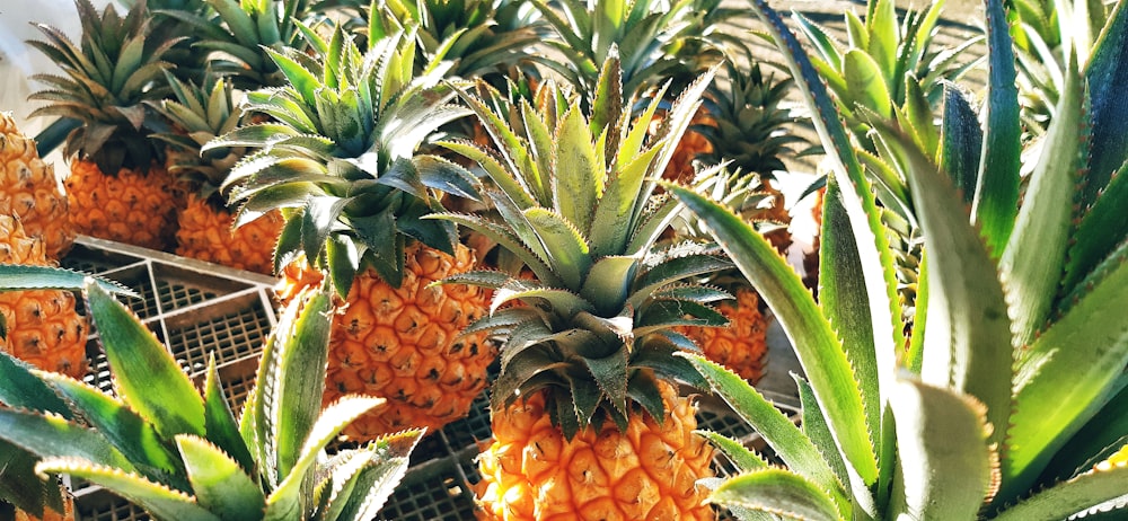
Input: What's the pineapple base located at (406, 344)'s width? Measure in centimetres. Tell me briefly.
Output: roughly 12.5cm
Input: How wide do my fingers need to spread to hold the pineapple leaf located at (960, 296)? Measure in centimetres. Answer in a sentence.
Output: That'd be about 2.4cm.
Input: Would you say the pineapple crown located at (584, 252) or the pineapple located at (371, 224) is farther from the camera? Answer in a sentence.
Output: It's the pineapple.
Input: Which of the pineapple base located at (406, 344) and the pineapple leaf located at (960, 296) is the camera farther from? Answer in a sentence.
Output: I think the pineapple base.
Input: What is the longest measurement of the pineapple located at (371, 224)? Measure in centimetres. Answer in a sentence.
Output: My estimate is 25.9cm.
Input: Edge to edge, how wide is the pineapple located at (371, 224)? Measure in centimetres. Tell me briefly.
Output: About 13.1cm, judging by the image.
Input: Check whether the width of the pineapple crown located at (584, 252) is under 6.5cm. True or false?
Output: false
